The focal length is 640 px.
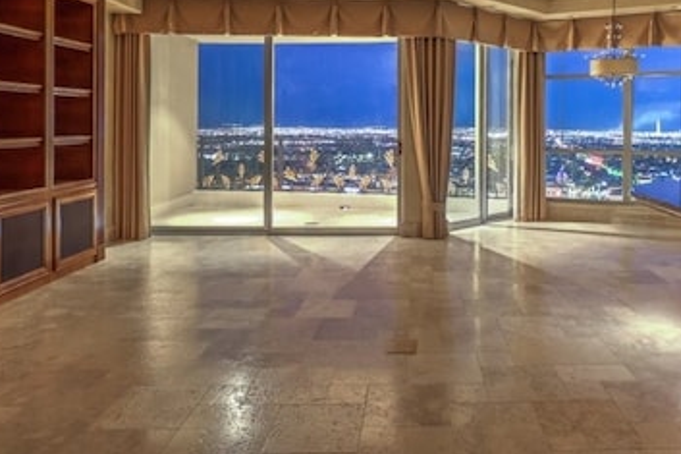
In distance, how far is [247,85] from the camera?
24.4ft

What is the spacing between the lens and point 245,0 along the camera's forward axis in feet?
21.6

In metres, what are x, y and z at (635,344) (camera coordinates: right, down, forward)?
(1.64, 0.66, 3.45)

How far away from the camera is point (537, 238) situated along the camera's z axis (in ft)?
22.1

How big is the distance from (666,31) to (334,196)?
14.5ft

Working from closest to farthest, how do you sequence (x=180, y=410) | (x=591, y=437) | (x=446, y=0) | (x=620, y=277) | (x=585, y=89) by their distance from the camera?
(x=591, y=437), (x=180, y=410), (x=620, y=277), (x=446, y=0), (x=585, y=89)

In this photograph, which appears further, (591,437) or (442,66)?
(442,66)

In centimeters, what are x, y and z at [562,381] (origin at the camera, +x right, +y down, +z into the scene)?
(106, 73, 303)

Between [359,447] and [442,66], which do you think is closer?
[359,447]

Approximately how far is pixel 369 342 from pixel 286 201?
4877 millimetres

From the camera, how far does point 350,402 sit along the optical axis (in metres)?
2.95

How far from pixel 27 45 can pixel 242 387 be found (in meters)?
3.40

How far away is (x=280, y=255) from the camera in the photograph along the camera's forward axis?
6.25 meters

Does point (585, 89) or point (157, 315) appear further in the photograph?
point (585, 89)

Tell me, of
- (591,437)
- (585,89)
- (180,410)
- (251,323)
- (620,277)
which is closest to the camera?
(591,437)

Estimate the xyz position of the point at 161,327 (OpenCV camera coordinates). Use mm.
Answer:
(-1055, 584, 4169)

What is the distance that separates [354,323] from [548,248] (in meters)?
2.93

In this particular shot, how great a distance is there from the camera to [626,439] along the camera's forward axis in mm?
2457

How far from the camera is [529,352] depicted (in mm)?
3423

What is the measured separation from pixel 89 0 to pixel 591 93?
5763mm

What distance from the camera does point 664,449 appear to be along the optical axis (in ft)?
7.78

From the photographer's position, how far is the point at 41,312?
4613 mm

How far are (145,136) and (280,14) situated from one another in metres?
1.96
